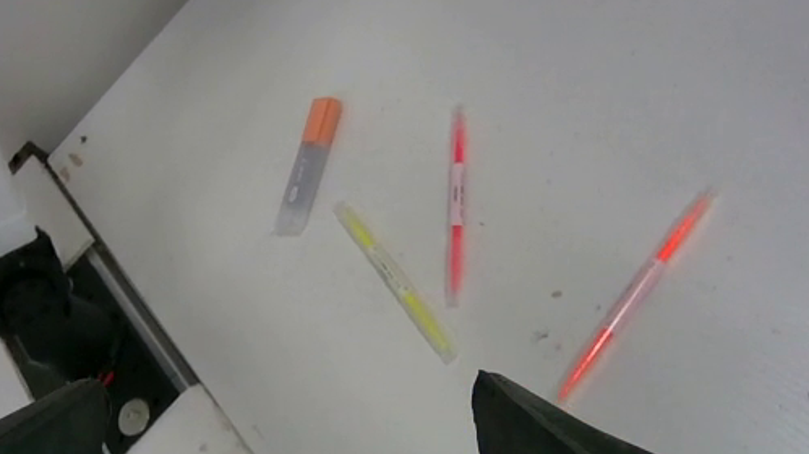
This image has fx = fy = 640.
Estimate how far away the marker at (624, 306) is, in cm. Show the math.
Real span ≈ 14.2 cm
Opposite edges: (558, 394), (713, 191)
Span in pixels = √((713 - 558)² + (394 - 191)²) = 255 px
Distance from the camera = focal length · real span / span in pixels = 640 · 14.2 / 255 = 35.6 cm
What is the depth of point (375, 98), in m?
0.501
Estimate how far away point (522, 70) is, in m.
0.445
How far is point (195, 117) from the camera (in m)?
0.601
